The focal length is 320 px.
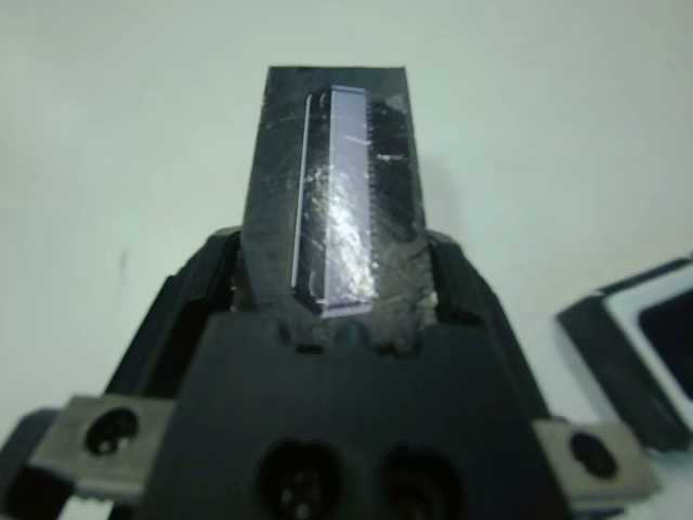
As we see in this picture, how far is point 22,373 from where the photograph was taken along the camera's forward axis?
120 millimetres

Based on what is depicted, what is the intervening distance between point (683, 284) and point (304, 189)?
12.4 centimetres

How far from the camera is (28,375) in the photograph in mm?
119

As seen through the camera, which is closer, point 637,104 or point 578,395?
point 578,395

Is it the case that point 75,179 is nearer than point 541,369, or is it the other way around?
point 541,369

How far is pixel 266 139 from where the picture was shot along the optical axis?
0.104 m

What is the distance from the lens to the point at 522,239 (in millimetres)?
132

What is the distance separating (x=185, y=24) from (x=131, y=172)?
0.141m

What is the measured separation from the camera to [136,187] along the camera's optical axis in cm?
15.9

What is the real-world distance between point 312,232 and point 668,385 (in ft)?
0.355

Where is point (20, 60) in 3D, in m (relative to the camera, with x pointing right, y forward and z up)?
(-0.229, 0.227, 0.150)

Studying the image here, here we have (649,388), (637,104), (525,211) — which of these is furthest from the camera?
(637,104)

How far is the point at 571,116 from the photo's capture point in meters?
0.161

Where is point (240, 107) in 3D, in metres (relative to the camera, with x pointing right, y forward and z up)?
(-0.049, 0.182, 0.088)

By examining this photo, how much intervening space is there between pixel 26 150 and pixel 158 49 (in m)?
0.105

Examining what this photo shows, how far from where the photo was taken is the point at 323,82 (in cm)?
11.3

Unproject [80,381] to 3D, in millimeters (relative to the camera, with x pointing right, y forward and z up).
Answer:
(-91, 117, -44)

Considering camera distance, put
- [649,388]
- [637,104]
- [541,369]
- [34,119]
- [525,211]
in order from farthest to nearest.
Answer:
[34,119] → [637,104] → [525,211] → [541,369] → [649,388]

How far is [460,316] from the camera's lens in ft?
0.245

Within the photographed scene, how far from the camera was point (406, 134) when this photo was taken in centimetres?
10.4

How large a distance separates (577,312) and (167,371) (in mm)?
124

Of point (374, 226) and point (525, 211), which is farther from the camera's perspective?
point (525, 211)

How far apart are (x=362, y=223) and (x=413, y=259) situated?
0.017 m
